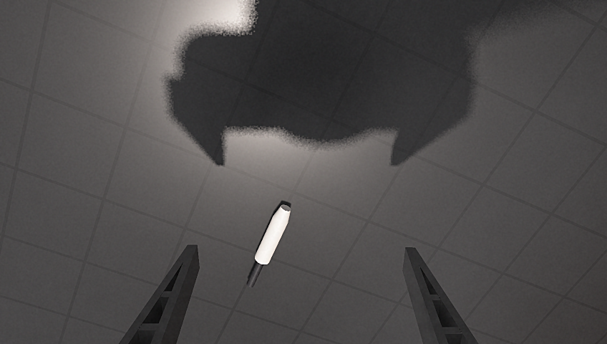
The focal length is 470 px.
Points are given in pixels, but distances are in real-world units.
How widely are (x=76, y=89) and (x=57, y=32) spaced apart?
0.077ft

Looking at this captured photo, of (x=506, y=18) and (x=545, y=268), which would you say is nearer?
(x=506, y=18)

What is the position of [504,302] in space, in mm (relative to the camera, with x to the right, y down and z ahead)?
(109, 70, 256)

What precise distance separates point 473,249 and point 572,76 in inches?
3.64

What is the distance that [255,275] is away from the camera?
0.237 meters

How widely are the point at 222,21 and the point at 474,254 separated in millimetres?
165

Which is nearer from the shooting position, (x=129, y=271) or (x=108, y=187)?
(x=108, y=187)

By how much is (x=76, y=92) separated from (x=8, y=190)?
6.3cm

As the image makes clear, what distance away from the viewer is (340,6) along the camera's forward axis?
0.605ft

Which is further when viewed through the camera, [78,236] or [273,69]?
[78,236]

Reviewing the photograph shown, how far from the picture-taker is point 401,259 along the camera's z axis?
0.241 meters

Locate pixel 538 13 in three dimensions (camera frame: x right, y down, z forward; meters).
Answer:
(0.093, -0.062, 0.187)

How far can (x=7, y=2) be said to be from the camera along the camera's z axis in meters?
0.182

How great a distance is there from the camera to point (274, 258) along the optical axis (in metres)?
0.240

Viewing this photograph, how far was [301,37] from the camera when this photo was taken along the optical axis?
0.622ft

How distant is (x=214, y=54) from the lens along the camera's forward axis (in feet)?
0.630

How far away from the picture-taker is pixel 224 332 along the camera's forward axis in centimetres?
26.3
